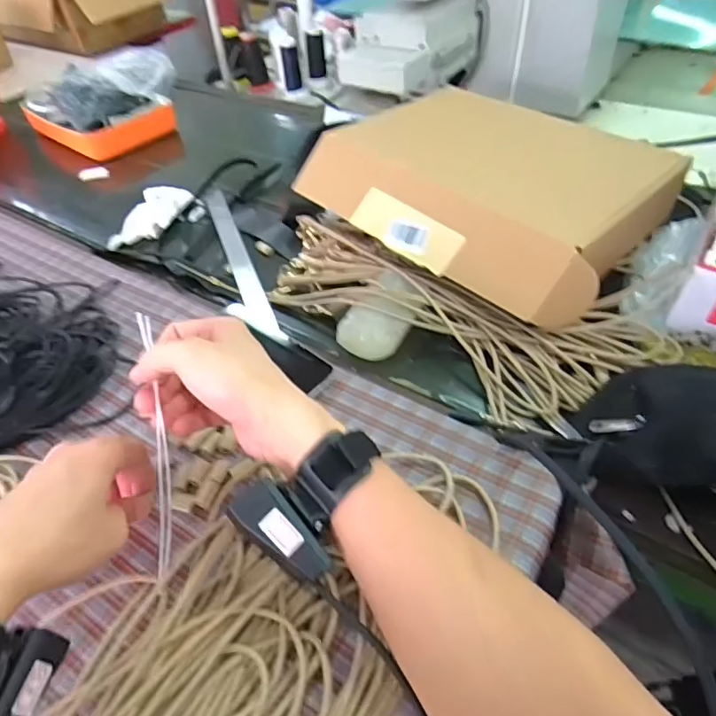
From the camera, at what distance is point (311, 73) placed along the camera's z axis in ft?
4.098

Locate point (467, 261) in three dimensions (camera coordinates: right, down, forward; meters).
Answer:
(0.114, -0.100, 0.552)

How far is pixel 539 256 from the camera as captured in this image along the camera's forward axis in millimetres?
519

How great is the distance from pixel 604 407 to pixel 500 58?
2.350 feet

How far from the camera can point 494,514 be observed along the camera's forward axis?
0.393 meters

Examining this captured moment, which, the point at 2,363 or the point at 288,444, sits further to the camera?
the point at 2,363

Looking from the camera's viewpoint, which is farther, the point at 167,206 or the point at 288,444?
the point at 167,206

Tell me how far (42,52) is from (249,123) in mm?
675

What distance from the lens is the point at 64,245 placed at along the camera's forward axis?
2.336 ft

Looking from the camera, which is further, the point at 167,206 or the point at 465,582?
the point at 167,206

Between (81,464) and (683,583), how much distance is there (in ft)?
1.472

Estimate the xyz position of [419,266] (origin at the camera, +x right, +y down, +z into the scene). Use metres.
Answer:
(0.067, -0.100, 0.578)

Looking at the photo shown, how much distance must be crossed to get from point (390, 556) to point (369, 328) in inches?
11.32

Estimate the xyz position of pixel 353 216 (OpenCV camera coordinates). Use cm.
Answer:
(-0.6, -16.8, 63.1)

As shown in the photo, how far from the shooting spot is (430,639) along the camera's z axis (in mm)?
289

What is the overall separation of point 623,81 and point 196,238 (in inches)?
37.29

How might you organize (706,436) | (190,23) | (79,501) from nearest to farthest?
(79,501), (706,436), (190,23)

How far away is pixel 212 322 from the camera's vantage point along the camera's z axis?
0.383 metres

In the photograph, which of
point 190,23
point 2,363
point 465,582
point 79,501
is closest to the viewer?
point 465,582

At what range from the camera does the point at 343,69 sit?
2.967 feet

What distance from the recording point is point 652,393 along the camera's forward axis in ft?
1.405

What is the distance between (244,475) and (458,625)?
0.216 metres

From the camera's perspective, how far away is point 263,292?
651mm
